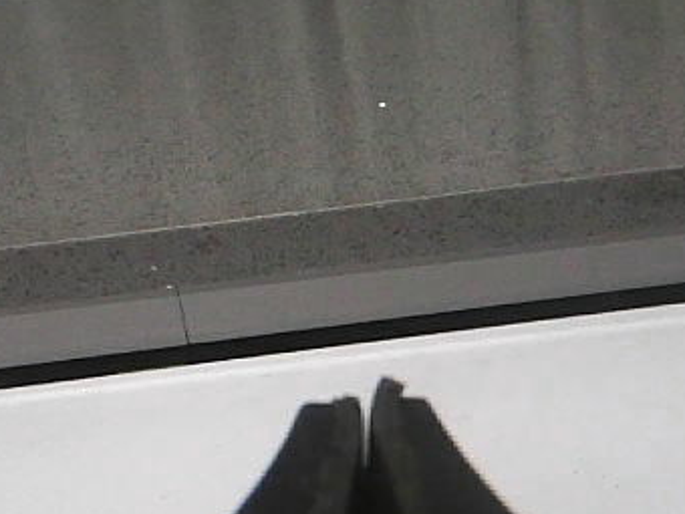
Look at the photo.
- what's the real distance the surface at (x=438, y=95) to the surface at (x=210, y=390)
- 27.2 cm.
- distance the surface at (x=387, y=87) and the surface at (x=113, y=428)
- 32.3 cm.
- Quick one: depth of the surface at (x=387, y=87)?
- 73.2 cm.
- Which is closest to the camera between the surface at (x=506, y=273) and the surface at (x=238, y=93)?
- The surface at (x=506, y=273).
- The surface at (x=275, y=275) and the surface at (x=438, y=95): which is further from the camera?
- The surface at (x=438, y=95).
